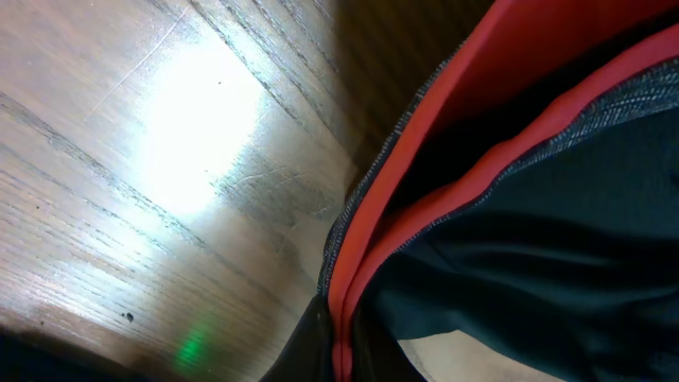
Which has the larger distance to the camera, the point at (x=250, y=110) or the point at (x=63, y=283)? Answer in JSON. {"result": "point at (x=63, y=283)"}
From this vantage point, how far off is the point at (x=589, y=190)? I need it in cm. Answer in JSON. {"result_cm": 13.4}
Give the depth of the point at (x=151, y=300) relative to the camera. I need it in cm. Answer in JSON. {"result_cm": 17.5}
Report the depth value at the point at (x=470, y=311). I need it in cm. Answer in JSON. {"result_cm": 17.0}
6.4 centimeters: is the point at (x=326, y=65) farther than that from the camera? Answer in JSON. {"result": true}
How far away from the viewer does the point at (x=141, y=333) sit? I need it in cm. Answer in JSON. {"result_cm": 19.0}
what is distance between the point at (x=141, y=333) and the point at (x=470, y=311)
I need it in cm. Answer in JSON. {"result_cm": 17.7}
